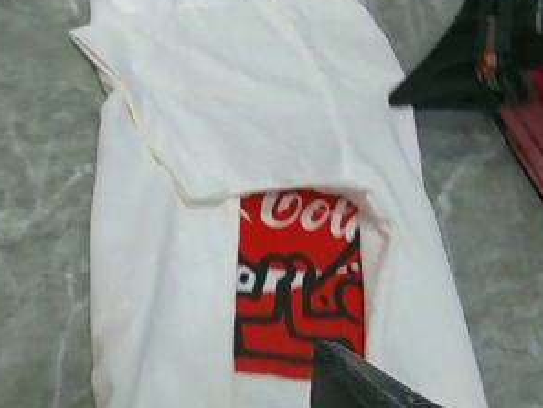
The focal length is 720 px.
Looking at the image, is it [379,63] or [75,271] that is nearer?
[75,271]

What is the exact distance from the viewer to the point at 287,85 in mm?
622

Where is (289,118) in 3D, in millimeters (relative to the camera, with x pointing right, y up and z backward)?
(13, 69, -601)

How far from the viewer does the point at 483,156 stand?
27.73 inches

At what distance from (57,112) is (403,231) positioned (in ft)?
0.910

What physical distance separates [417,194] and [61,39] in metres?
0.312

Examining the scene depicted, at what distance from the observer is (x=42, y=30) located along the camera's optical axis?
1.785 feet

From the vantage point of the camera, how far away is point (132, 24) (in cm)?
57.6

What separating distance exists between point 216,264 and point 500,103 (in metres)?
0.275

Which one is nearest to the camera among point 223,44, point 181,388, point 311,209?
point 181,388

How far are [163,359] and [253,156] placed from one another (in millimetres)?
192

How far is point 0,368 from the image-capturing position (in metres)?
0.380

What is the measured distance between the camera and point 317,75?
2.101 ft

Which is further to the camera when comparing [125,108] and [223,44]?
[223,44]

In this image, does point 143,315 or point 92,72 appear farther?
point 92,72

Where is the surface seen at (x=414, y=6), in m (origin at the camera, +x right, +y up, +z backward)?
(0.145, 0.205, -0.806)

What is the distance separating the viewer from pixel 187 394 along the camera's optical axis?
418mm

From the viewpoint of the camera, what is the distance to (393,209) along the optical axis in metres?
0.589

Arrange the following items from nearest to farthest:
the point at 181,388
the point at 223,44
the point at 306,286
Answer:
1. the point at 181,388
2. the point at 306,286
3. the point at 223,44

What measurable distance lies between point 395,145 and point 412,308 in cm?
15.4

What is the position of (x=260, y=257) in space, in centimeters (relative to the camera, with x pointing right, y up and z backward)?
(-0.8, -3.7, -50.6)

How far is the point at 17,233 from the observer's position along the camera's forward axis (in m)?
0.434

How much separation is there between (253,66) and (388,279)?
0.208 m
